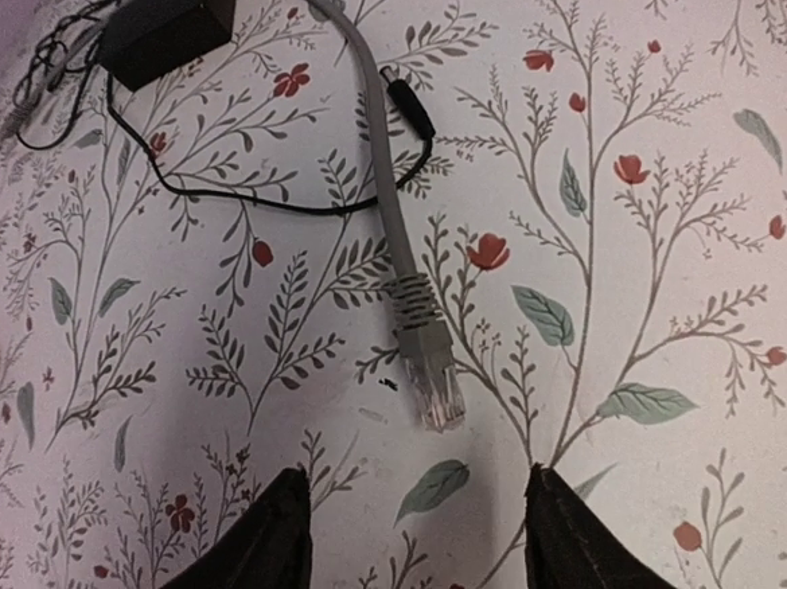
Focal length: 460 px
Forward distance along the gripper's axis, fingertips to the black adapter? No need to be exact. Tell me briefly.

Around 151 millimetres to go.

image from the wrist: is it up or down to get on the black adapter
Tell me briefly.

Looks like up.

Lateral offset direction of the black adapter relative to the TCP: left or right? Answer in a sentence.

I'd say left.

